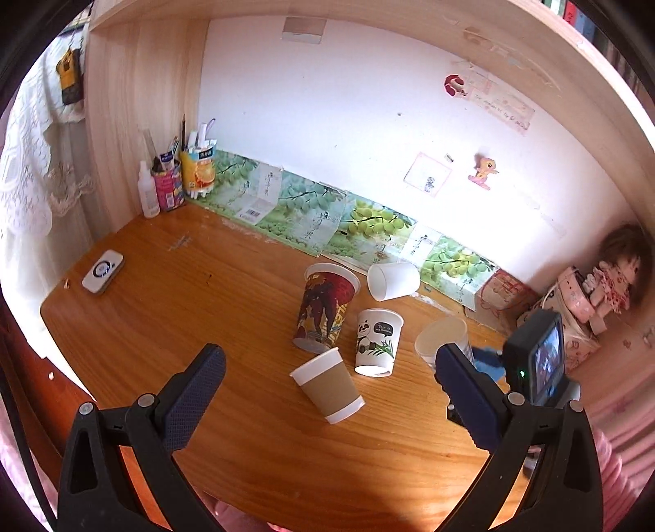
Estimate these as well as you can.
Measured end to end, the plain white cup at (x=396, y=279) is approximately 10.1 centimetres.
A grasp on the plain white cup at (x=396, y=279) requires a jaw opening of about 6.0 centimetres.
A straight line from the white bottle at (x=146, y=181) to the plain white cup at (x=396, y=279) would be 53.8 centimetres long.
